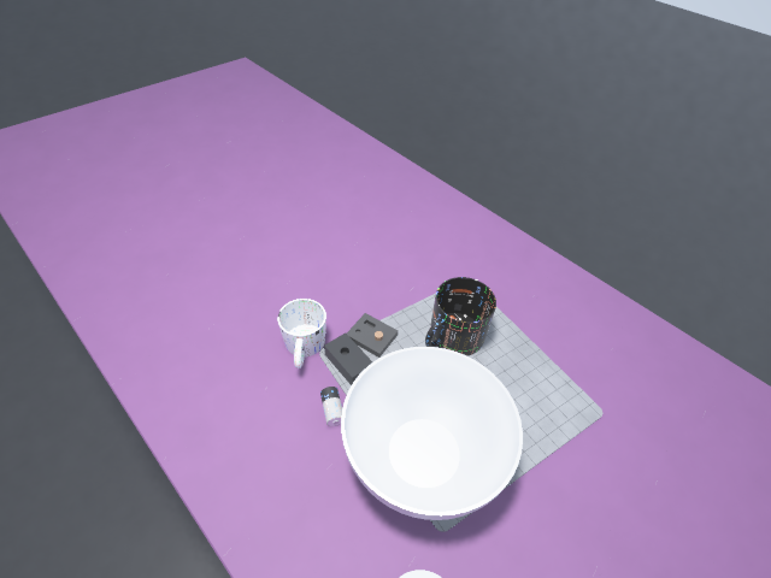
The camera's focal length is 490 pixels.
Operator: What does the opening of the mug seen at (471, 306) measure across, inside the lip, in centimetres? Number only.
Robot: 8.8
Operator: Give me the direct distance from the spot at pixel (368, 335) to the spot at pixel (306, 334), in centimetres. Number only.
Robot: 10.9
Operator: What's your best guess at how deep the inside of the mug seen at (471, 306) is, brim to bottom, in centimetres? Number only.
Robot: 8.6
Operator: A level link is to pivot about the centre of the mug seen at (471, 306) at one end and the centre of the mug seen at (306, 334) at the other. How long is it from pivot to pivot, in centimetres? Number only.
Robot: 24.8
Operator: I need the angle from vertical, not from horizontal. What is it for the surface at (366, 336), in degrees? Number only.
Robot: 89
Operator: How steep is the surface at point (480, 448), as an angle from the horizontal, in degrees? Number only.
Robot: 43
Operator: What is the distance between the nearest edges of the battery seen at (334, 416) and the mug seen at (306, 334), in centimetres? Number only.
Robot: 4.7
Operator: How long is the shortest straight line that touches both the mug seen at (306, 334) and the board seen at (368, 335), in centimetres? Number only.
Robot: 3.2
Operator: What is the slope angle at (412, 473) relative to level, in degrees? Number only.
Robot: 0
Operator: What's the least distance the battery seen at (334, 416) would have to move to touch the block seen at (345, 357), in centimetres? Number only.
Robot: 2.3
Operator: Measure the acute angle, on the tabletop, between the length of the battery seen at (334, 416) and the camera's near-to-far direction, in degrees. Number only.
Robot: 18
